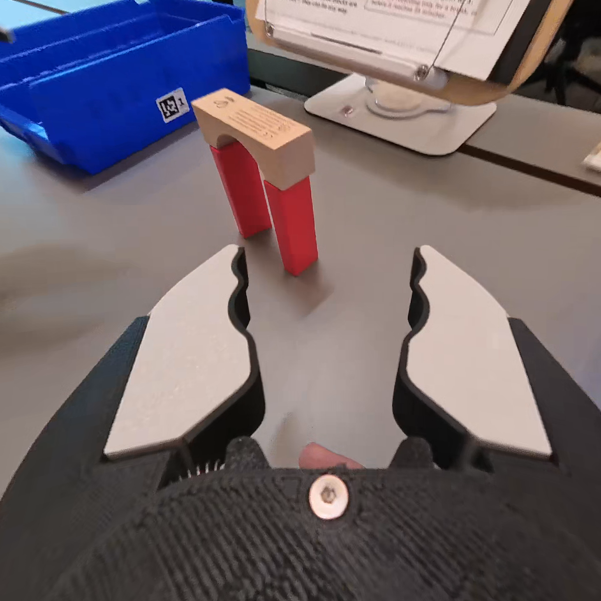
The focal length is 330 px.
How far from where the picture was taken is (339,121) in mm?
403

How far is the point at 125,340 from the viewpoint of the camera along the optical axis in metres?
0.088

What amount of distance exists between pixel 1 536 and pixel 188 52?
478 millimetres

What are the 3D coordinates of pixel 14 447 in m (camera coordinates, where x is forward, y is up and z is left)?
(0.230, -0.086, 0.172)

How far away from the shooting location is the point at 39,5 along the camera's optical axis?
83.7 centimetres

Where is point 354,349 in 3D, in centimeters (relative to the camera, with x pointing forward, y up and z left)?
(23.6, -3.3, -4.0)

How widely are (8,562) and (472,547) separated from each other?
0.064 m

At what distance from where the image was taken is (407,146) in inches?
14.18

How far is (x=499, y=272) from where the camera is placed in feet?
0.839

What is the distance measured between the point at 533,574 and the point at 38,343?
0.319 metres

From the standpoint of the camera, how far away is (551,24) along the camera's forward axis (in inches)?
7.83

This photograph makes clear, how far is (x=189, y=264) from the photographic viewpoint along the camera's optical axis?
30.0 cm

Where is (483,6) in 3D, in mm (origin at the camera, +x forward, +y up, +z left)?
(218, 225, -141)

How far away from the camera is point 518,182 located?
312 millimetres

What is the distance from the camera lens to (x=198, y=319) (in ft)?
0.303
